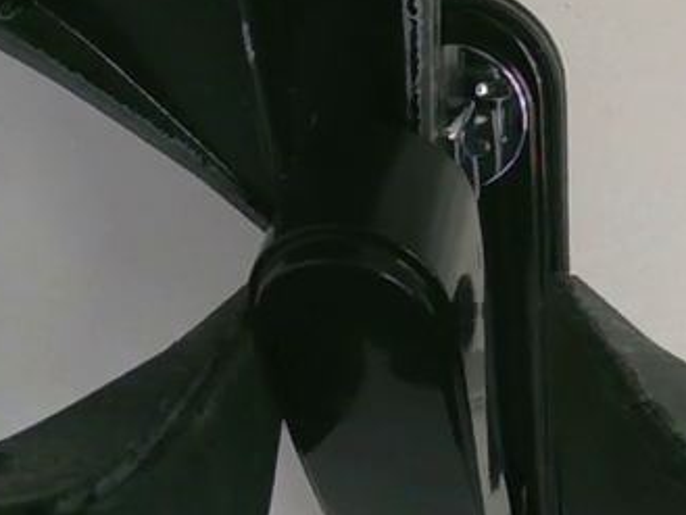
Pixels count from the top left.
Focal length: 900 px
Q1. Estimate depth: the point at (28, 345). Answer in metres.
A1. 0.235 metres

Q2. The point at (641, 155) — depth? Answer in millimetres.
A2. 194 millimetres

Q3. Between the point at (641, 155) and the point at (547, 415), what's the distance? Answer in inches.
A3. 2.4 inches

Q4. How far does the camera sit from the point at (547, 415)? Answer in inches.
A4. 7.5 inches

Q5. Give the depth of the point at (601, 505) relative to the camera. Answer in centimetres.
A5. 10.1 centimetres

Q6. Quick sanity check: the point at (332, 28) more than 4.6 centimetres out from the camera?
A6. Yes

